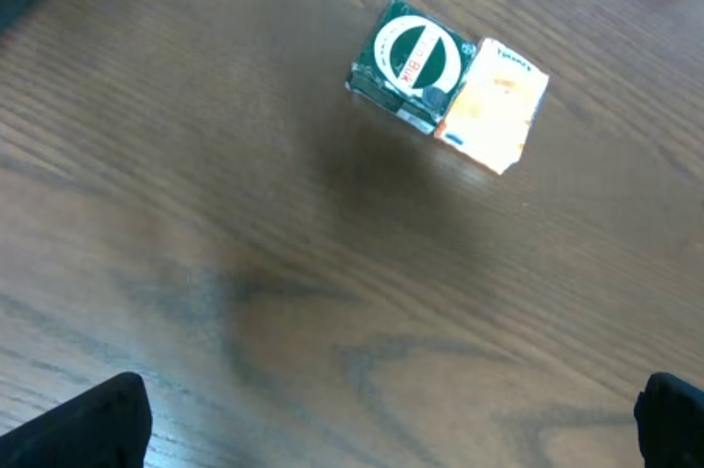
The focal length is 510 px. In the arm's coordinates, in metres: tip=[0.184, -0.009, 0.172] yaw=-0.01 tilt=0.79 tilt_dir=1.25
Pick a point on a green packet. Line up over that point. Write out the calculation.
Green packet: at (414, 60)
Where the gripper would land: (282, 383)
Error right in the image ≈ 0.064 m
Error up in the image ≈ 0.188 m
Image right, in the arm's axes = (cos(yaw), sin(yaw)) = (cos(-0.01), sin(-0.01)) = (1.000, -0.010)
Image up, in the arm's axes = (-sin(yaw), cos(yaw)) = (0.010, 1.000)
Move = error right × image right + error up × image up = 0.064 × (1.000, -0.010) + 0.188 × (0.010, 1.000) = (0.066, 0.187) m
New position = tip + move = (0.184, -0.009) + (0.066, 0.187) = (0.250, 0.178) m
Distance to move = √(0.066² + 0.187²) = 0.198 m
Lined up already (within 0.02 m)? 0.198 ≥ 0.02, so no
